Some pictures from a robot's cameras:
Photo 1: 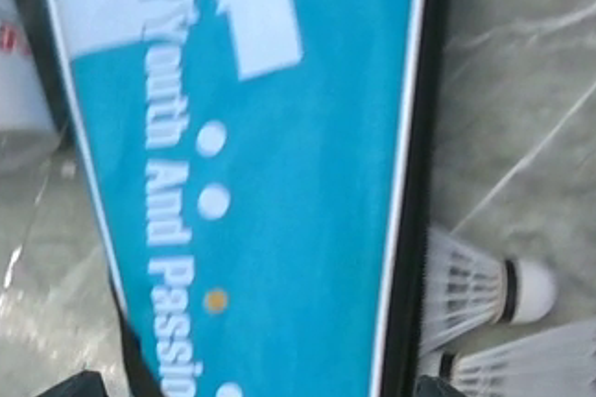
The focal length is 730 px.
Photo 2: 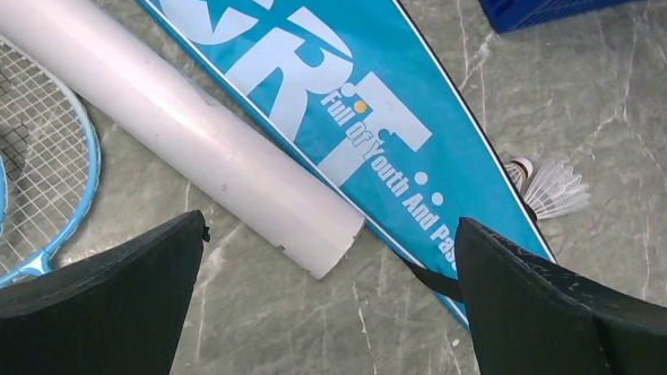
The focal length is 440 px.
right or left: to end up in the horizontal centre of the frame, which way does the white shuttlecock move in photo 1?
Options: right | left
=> left
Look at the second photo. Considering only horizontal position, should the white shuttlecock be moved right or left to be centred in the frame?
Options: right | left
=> left
